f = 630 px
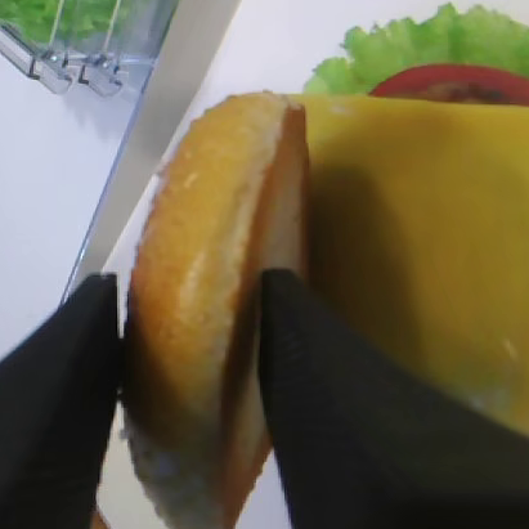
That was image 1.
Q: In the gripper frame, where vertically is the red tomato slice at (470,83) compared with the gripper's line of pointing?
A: Looks like 3.8 cm up.
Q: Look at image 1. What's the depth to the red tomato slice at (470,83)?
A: Close to 16.0 cm.
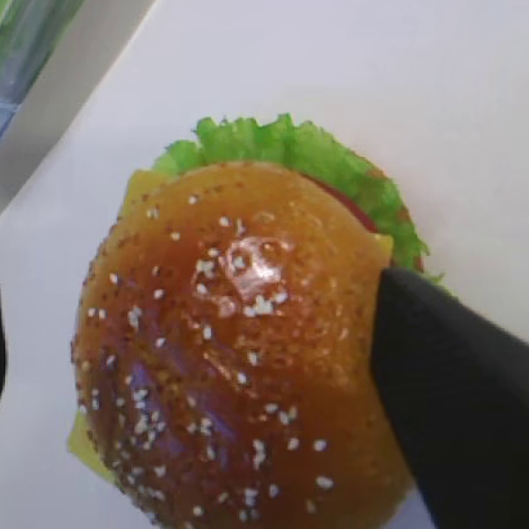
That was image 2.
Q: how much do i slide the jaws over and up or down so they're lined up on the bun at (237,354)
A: 1.1 cm right and 0.7 cm down, roughly.
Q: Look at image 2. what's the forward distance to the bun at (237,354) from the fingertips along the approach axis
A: About 0.6 cm.
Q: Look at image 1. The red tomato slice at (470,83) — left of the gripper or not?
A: Nope
